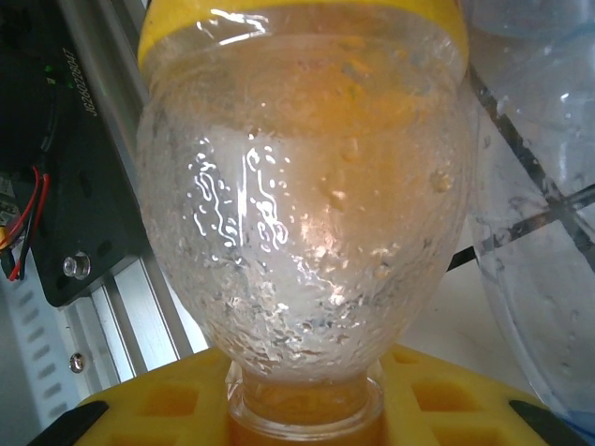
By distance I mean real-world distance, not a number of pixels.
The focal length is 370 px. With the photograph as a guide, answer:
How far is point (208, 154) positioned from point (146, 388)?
45 millimetres

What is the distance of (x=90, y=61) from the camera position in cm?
19.4

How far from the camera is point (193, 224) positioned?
6.4 cm

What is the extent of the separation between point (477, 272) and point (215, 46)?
0.097m

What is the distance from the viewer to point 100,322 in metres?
0.185

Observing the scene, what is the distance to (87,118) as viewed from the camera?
0.185m

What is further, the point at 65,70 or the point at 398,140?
the point at 65,70

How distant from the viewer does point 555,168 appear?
10.6cm

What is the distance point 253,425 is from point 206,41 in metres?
0.065

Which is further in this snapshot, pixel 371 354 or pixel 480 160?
pixel 480 160

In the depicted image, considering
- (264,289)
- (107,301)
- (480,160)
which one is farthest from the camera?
(107,301)

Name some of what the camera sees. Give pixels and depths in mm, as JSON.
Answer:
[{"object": "orange bottle", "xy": [303, 232], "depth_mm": 59}]

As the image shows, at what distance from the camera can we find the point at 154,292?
0.170 meters

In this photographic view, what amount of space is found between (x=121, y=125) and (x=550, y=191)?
0.184 m

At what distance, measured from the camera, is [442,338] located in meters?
0.117

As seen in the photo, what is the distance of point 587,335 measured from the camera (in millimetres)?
101

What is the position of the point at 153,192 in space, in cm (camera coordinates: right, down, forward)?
(-2.8, -0.6, 7.0)

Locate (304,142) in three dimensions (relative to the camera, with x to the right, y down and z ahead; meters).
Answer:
(0.001, -0.013, 0.059)
